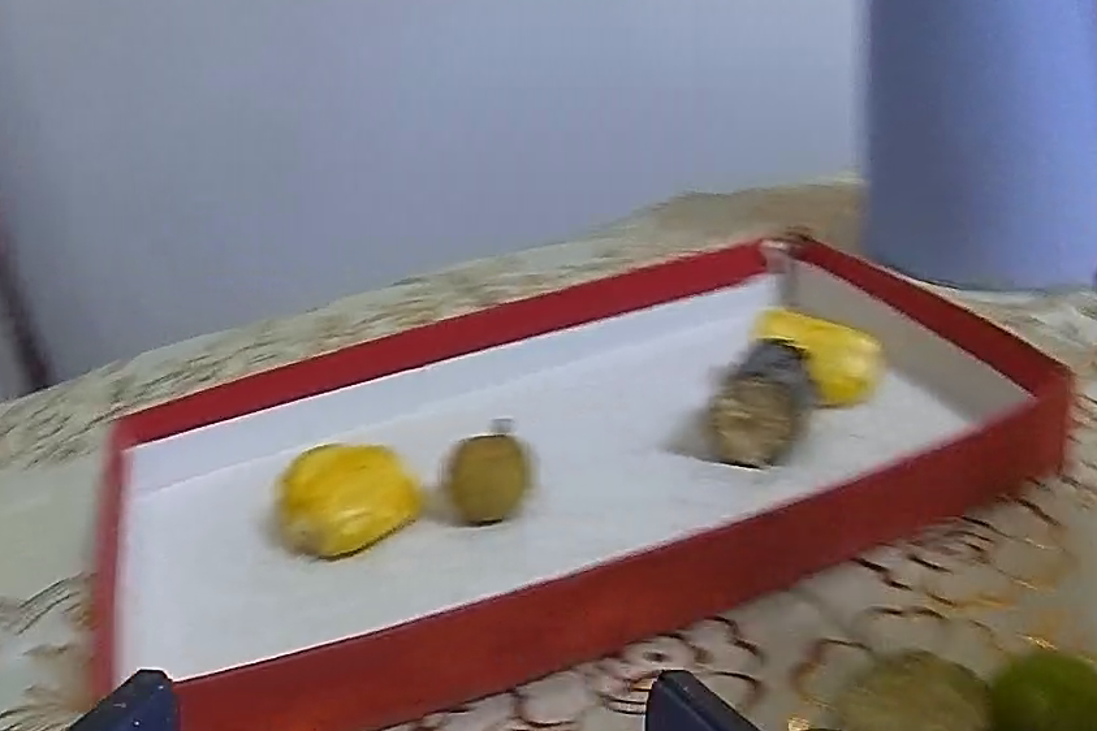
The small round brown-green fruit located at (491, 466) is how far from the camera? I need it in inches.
Around 12.3 in
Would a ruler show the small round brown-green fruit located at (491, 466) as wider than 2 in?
No
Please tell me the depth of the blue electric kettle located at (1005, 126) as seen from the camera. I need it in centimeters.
Around 39.2 cm
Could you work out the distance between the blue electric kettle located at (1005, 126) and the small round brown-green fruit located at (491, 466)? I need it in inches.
Around 12.6 in
